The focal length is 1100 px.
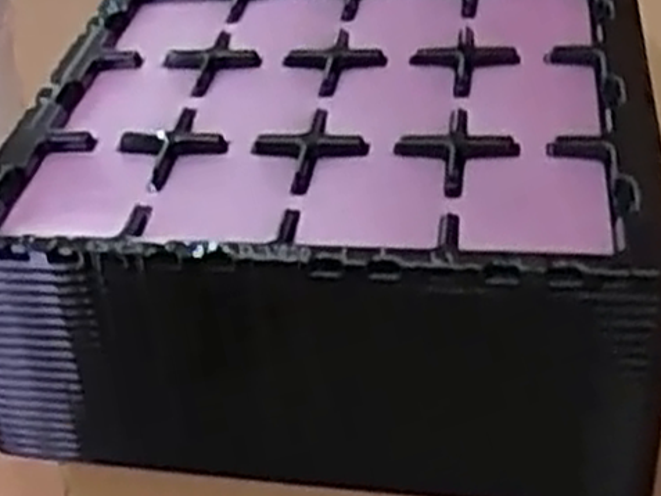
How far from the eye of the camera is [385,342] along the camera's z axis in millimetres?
573

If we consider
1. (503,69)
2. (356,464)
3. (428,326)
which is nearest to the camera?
(428,326)

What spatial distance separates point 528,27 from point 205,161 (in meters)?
0.240

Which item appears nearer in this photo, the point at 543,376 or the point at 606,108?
the point at 543,376

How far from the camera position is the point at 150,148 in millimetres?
654

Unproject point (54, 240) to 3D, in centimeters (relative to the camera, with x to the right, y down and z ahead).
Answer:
(-14.5, -0.4, 57.0)

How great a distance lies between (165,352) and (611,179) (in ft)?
0.824

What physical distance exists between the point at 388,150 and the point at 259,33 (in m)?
0.166

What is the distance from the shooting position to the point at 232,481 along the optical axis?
2.112ft

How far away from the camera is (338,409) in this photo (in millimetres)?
606

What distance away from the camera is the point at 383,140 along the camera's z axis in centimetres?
64.5

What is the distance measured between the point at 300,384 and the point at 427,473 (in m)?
0.087

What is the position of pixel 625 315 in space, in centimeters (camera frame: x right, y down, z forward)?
(13.7, 3.1, 53.6)

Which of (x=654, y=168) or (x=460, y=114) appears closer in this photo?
(x=654, y=168)

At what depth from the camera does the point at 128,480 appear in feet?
2.150

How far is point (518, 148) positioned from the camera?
2.038 feet

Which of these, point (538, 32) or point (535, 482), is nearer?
point (535, 482)

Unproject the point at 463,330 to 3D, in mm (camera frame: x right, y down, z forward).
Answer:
(65, 41, 557)

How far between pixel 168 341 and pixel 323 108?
184 millimetres

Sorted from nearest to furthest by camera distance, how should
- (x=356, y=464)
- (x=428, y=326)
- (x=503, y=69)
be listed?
1. (x=428, y=326)
2. (x=356, y=464)
3. (x=503, y=69)

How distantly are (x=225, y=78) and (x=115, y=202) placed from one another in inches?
5.68

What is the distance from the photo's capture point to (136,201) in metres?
0.615

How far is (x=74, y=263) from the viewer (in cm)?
56.9
